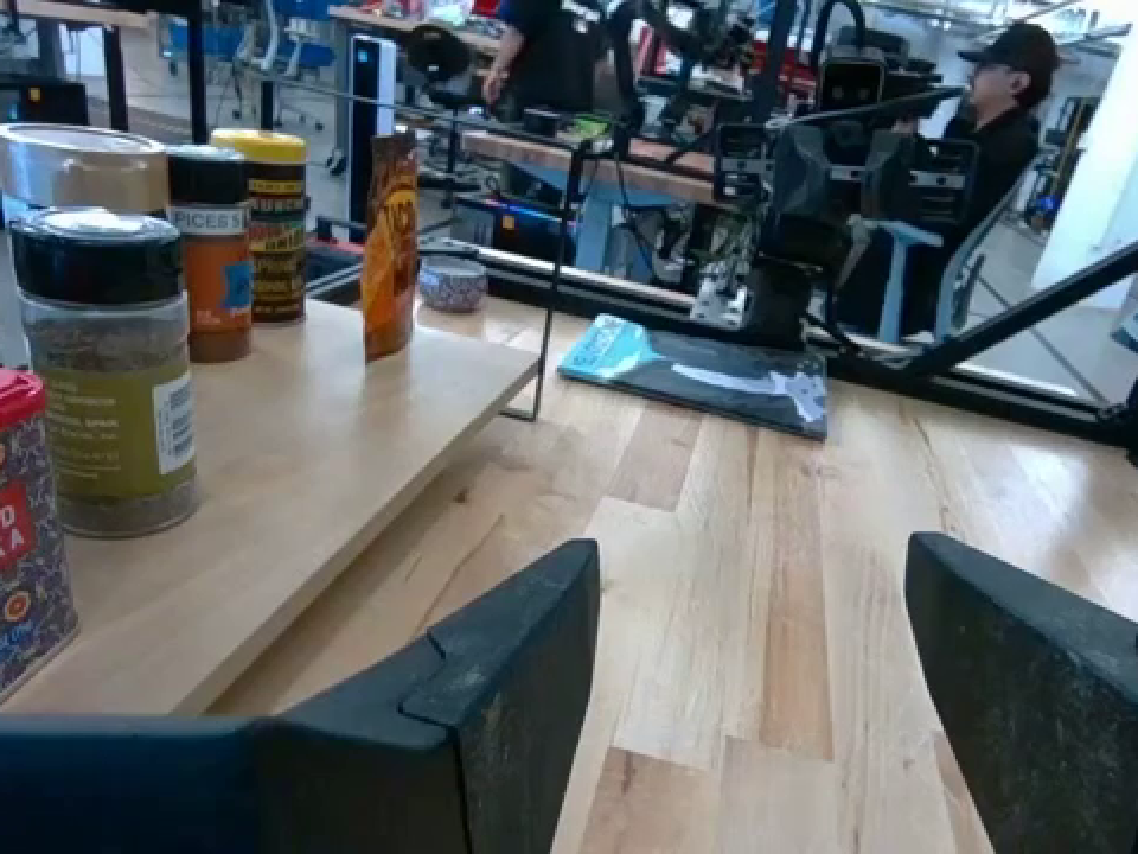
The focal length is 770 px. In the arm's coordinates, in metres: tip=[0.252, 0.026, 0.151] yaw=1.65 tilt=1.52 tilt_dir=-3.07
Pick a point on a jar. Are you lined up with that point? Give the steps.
Jar: at (209, 186)
Spot straight below the gripper: below the picture
Offset right in the picture ≈ -0.241 m
Offset up in the picture ≈ 0.299 m
Picture right, in the arm's axes = (cos(yaw), sin(yaw)) = (cos(1.65), sin(1.65)) = (-0.079, 0.997)
Picture up, in the arm's axes = (-sin(yaw), cos(yaw)) = (-0.997, -0.079)
Move = offset right · picture right + offset up · picture up = -0.241 · (-0.079, 0.997) + 0.299 · (-0.997, -0.079) = (-0.279, -0.264) m
New position = tip + move = (0.252, 0.026) + (-0.279, -0.264) = (-0.027, -0.238) m
Distance to move = √((-0.279)² + (-0.264)²) = 0.384 m
Lined up (within 0.02 m)? 0.384 ≥ 0.02, so no
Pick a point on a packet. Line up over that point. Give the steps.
Packet: at (390, 276)
Spot straight below the gripper: below the picture
Offset right in the picture ≈ -0.170 m
Offset up in the picture ≈ 0.354 m
Picture right, in the arm's axes = (cos(yaw), sin(yaw)) = (cos(1.65), sin(1.65)) = (-0.079, 0.997)
Picture up, in the arm's axes = (-sin(yaw), cos(yaw)) = (-0.997, -0.079)
Move = offset right · picture right + offset up · picture up = -0.170 · (-0.079, 0.997) + 0.354 · (-0.997, -0.079) = (-0.340, -0.197) m
New position = tip + move = (0.252, 0.026) + (-0.340, -0.197) = (-0.088, -0.171) m
Distance to move = √((-0.340)² + (-0.197)²) = 0.393 m
Lined up to begin with (within 0.02 m)? 0.393 ≥ 0.02, so no
